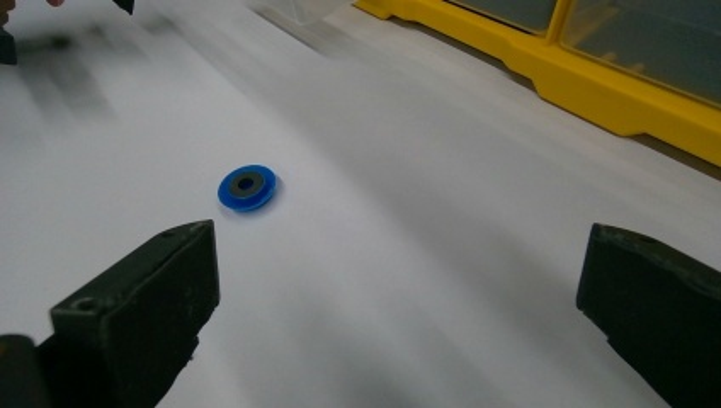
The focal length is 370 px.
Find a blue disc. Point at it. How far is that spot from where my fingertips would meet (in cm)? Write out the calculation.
Where the fingertips would meet: pixel (389, 225), depth ≈ 11.2 cm
Blue disc: pixel (247, 189), depth ≈ 18.1 cm
Forward = object depth - fingertip depth = 18.1 - 11.2 = 6.9 cm
Right of the fingertips ≈ -6.4 cm
Down from the fingertips ≈ -1.3 cm
Straight-line distance = sqrt(forward^2 + right^2 + down^2) = sqrt(6.9^2 + (-6.4)^2 + (-1.3)^2) = 9.5 cm
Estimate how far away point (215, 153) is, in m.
0.212
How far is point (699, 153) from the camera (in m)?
0.167
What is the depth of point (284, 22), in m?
0.304
